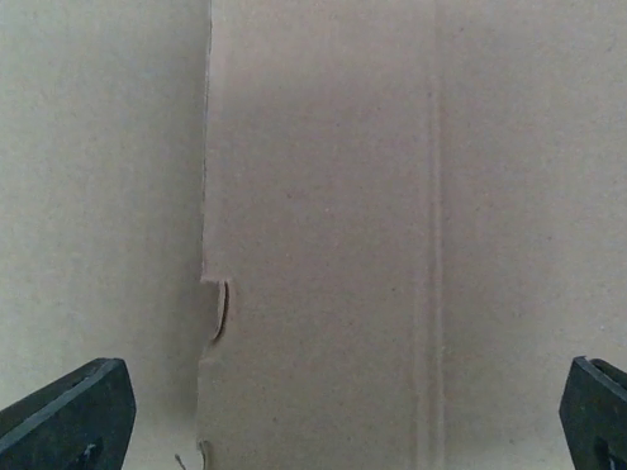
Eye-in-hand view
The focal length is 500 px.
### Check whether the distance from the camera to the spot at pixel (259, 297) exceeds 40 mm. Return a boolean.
True

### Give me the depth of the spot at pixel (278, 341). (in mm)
103 mm.

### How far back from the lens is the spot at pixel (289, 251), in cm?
10 cm.

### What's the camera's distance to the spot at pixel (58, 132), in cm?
11 cm.

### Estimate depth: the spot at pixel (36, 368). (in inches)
4 in.

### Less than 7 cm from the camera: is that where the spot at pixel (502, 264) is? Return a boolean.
False

